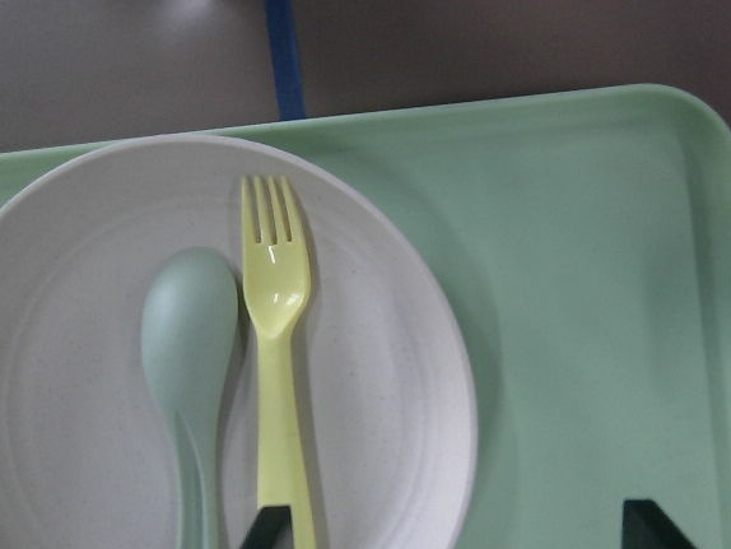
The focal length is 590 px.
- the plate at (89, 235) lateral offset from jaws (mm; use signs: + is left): 132
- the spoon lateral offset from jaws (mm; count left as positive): 92
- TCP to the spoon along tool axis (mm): 60
